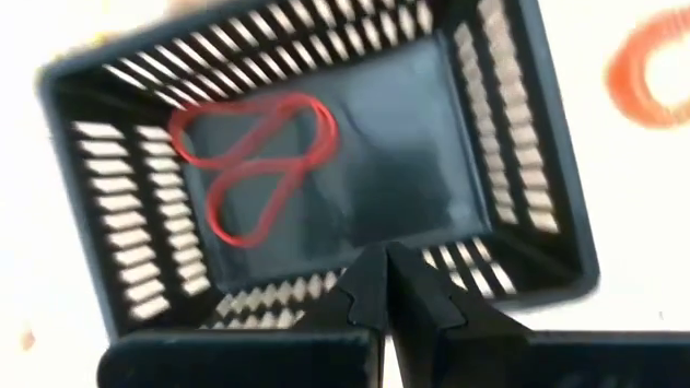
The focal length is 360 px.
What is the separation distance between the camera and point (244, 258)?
0.171 metres

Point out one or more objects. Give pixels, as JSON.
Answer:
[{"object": "red rubber band", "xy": [254, 155]}]

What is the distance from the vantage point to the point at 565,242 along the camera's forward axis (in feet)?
0.343

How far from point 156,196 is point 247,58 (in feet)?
0.236

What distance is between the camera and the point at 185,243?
0.163 m

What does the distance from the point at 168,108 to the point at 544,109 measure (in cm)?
15.5

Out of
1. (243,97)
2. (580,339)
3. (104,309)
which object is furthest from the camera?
(243,97)

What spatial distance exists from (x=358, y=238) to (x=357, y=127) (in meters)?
0.050

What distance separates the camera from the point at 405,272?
0.266ft

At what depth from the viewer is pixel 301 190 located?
16.3cm

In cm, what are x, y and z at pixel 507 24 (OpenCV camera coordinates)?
(4.9, -5.1, 10.5)

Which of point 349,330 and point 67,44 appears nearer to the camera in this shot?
point 349,330

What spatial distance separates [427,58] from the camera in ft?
0.494

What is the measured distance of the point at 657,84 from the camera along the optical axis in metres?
0.137

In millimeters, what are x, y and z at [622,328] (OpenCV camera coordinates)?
(117, 57, 146)

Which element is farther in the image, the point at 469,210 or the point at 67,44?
the point at 67,44

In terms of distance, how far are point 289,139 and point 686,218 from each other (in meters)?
0.168

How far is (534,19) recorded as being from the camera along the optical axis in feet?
0.317
